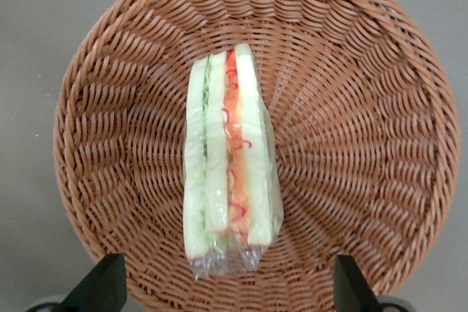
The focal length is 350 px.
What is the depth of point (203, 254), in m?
0.188
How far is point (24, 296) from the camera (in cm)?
34.7
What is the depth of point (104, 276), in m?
0.127
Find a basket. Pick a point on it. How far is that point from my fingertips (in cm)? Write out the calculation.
Where the fingertips would meet: pixel (232, 260), depth ≈ 16.3 cm
Basket: pixel (358, 96), depth ≈ 28.3 cm
Ahead = object depth - fingertip depth = 28.3 - 16.3 = 12.0 cm
Right of the fingertips ≈ 9.2 cm
Down from the fingertips ≈ -9.3 cm
Straight-line distance = √(ahead² + right² + down²) = √(12.0² + 9.2² + (-9.3)²) = 17.8 cm
